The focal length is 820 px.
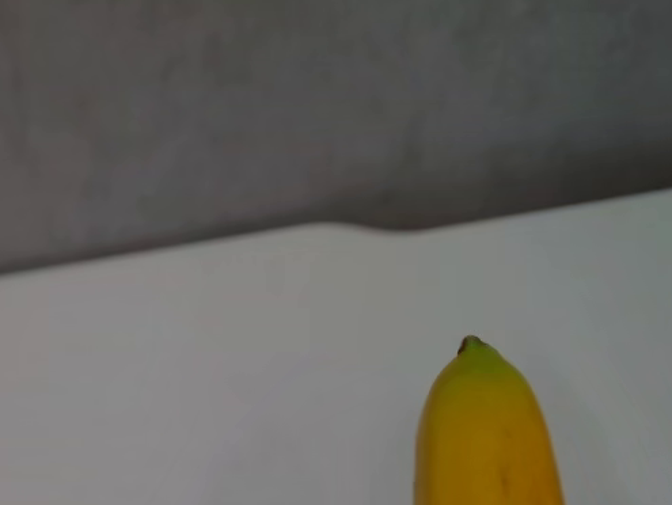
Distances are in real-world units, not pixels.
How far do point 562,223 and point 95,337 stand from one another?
0.844 feet

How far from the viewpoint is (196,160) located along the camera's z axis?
0.443 metres

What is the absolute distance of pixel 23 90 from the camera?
40.5 centimetres

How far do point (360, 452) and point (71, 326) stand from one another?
170mm

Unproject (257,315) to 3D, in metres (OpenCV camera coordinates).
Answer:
(-0.040, 0.033, 0.424)

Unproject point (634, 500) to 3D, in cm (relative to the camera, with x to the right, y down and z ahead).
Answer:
(11.6, 9.7, 33.2)

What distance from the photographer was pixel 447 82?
1.453 feet

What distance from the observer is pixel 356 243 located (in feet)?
1.509

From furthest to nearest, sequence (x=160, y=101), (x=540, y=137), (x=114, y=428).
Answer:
(x=540, y=137), (x=160, y=101), (x=114, y=428)

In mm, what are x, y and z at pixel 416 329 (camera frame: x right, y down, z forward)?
(39, 38, 410)

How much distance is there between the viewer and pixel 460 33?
429 millimetres

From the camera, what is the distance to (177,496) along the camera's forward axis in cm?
35.1

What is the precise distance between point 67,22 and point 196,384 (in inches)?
7.24

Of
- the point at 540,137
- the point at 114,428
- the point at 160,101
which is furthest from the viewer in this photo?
the point at 540,137

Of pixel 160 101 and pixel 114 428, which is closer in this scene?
pixel 114 428

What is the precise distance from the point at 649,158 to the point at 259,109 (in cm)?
22.7

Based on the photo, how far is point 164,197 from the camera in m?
0.451

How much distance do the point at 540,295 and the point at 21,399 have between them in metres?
0.259

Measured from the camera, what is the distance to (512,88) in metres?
0.451

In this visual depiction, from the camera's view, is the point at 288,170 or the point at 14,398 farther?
the point at 288,170

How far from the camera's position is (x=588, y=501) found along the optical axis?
0.336 m

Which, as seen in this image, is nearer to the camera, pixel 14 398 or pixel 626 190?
pixel 14 398

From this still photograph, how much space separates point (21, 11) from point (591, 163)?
315mm
